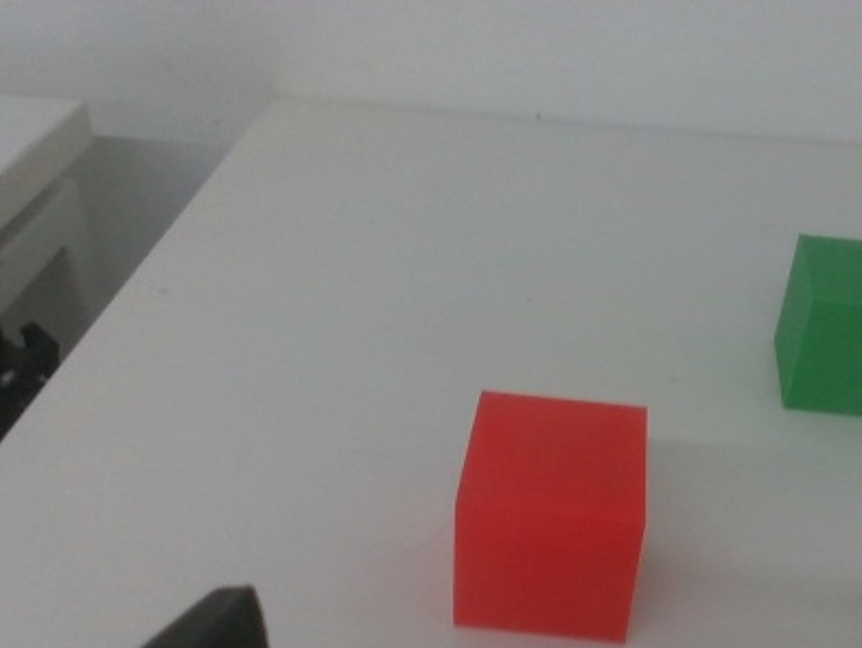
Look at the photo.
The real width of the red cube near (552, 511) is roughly 4.9 centimeters.
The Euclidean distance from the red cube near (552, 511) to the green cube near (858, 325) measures 15.3 centimeters.
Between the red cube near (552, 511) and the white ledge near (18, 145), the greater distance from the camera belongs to the white ledge.
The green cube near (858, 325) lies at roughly 35.1 centimeters from the camera.
